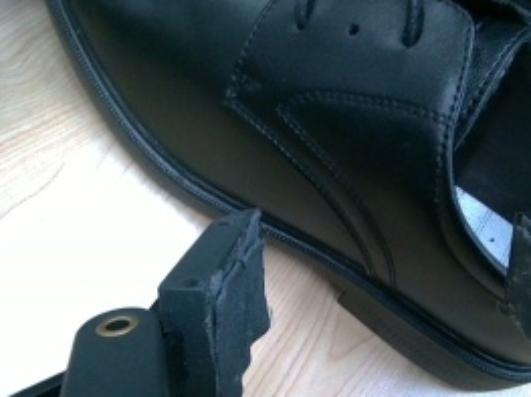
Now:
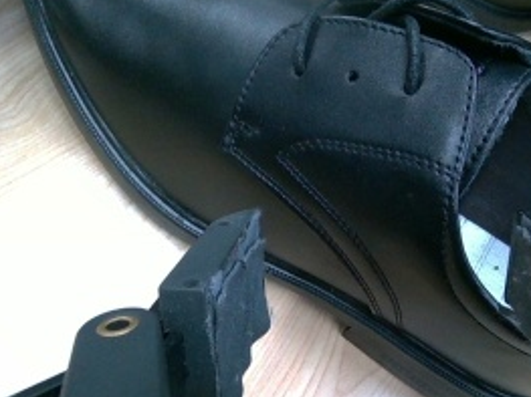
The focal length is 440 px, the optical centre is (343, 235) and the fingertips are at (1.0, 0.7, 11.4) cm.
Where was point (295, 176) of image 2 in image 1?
[294, 128]
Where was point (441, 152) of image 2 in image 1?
[437, 101]
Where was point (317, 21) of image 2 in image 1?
out of view
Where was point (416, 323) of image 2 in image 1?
[410, 283]
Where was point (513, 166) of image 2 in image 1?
[511, 138]
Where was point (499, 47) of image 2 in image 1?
[498, 3]
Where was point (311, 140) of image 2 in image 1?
[311, 92]
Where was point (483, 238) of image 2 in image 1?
[480, 210]
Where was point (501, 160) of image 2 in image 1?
[499, 132]
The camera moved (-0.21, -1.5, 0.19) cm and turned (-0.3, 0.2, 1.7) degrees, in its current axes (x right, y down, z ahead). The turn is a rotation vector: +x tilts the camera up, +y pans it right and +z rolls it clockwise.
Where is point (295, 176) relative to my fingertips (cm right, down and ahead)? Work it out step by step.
In image 1: (294, 128)
Lens distortion: small
Without the rotation = (294, 128) rotated by (0.3, -0.2, -1.7) degrees = (289, 127)
Shift in y = 127 - 176 = -49 px
Pixels from centre = 127 - 235 = -108 px
Depth = (focal length * move down - pixels from centre * move ahead) / shift = (440 * (-1.5) - (-108) * 0.19) / (-49) = (-660 - (-20.52)) / (-49) = -639.48 / (-49) = 13.1 cm
Right of the camera = (x - centre x) * depth / focal length = (295 - 343) * 13.1 / 440 = -1.4 cm
Down from the camera = (y - centre y) * depth / focal length = (176 - 235) * 13.1 / 440 = -1.8 cm
From the fingertips = (right, down, depth) - fingertips = (-1.4, -1.8, 13.1) - (1.0, 0.7, 11.4) = (-2.4, -2.5, 1.7) cm
Would closing now pinch that exact spot? no
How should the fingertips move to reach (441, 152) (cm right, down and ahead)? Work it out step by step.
In image 1: (437, 101)
Lens distortion: small
Without the rotation = (437, 101) rotated by (0.3, -0.2, -1.7) degrees = (431, 96)
Shift in y = 96 - 152 = -56 px
Pixels from centre = 96 - 235 = -139 px
Depth = (focal length * move down - pixels from centre * move ahead) / shift = (440 * (-1.5) - (-139) * 0.19) / (-56) = (-660 - (-26.41)) / (-56) = -633.59 / (-56) = 11.3 cm
Right of the camera = (x - centre x) * depth / focal length = (441 - 343) * 11.3 / 440 = 2.5 cm
Down from the camera = (y - centre y) * depth / focal length = (152 - 235) * 11.3 / 440 = -2.1 cm
From the fingertips = (right, down, depth) - fingertips = (2.5, -2.1, 11.3) - (1.0, 0.7, 11.4) = (1.5, -2.8, -0.1) cm
Would closing now pinch that exact spot? no
